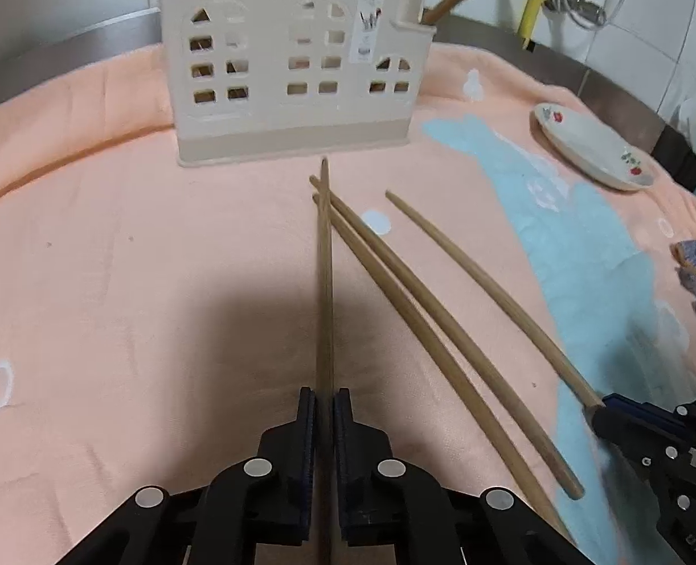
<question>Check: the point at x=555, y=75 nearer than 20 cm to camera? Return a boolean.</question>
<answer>False</answer>
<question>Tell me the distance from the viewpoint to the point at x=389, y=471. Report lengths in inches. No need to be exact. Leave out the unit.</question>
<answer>3</answer>
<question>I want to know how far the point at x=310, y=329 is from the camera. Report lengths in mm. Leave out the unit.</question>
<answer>154</answer>
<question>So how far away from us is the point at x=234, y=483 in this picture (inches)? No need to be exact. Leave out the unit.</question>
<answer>3</answer>
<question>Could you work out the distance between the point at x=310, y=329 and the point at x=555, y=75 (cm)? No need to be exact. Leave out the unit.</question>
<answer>55</answer>
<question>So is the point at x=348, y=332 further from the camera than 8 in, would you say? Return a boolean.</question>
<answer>False</answer>
